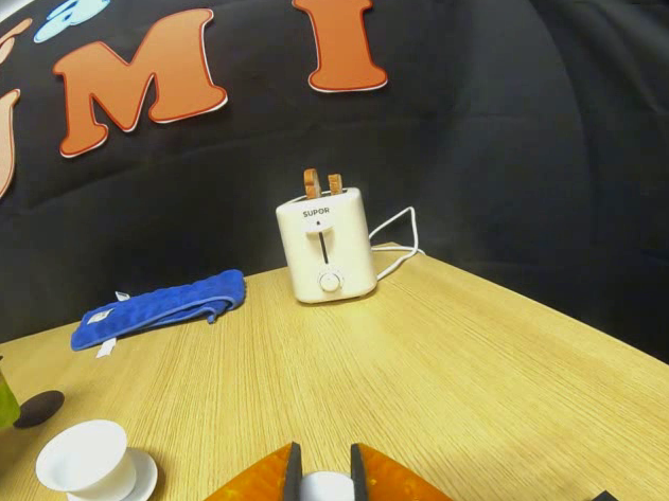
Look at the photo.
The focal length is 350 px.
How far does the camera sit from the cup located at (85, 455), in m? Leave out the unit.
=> 0.139
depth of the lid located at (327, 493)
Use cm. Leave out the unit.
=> 9.9
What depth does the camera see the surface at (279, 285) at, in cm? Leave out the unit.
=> 68.7
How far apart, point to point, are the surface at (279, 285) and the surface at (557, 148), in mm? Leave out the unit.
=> 720
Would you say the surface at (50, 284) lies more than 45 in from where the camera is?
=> No.
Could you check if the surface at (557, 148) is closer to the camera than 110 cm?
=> Yes.
